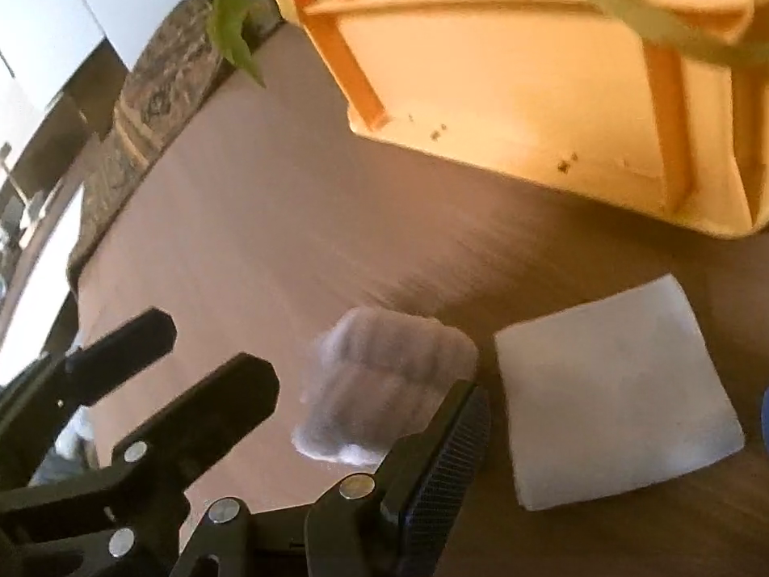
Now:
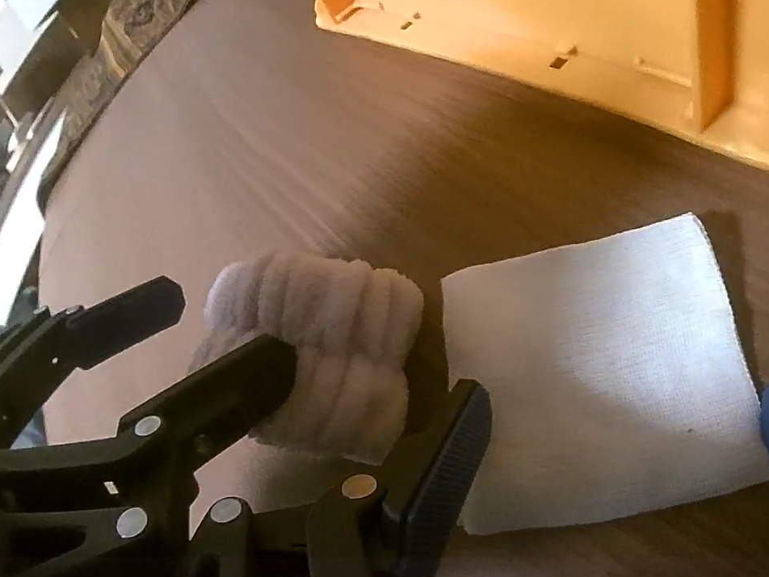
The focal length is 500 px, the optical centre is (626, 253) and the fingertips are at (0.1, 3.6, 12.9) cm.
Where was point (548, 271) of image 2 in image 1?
[570, 322]
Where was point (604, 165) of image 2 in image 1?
[604, 243]
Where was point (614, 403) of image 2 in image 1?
[622, 410]
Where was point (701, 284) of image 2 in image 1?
[681, 324]
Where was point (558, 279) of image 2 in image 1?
[577, 327]
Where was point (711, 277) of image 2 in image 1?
[688, 319]
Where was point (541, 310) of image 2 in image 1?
[566, 350]
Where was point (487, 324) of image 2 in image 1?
[529, 363]
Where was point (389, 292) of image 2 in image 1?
[454, 342]
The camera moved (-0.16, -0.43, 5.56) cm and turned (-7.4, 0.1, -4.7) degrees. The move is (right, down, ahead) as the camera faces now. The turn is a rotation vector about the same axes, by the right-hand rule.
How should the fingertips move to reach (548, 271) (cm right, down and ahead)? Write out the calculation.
Match in image 1: (570, 322)
Lens distortion: small
With the camera's turn undone = (570, 322) rotated by (7.4, -0.1, 4.7) degrees = (567, 252)
Disparity in x = 567 - 548 = 19 px
Pixels from centre = 567 - 626 = -59 px
Depth = (focal length × move right - pixels from centre × move ahead) / disparity = (500 × (-0.16) - (-59) × 5.56) / 19 = (-80 - (-328.04)) / 19 = 248.04 / 19 = 13.1 cm
Right of the camera = (x - centre x) × depth / focal length = (548 - 626) × 13.1 / 500 = -2.0 cm
Down from the camera = (y - centre y) × depth / focal length = (271 - 253) × 13.1 / 500 = 0.5 cm
From the fingertips = (right, down, depth) - fingertips = (-2.0, 0.5, 13.1) - (0.1, 3.6, 12.9) = (-2.1, -3.1, 0.2) cm
Between the fingers? no
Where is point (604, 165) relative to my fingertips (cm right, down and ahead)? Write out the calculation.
Match in image 1: (604, 243)
Lens distortion: too large to triangulate
Depth by eye ≈ 16.3 cm
Right of the camera = (x - centre x) × depth / focal length = (604 - 626) × 16.3 / 500 = -0.7 cm
Down from the camera = (y - centre y) × depth / focal length = (165 - 253) × 16.3 / 500 = -2.9 cm
From the fingertips = (right, down, depth) - fingertips = (-0.7, -2.9, 16.3) - (0.1, 3.6, 12.9) = (-0.8, -6.5, 3.4) cm
Between the fingers? no
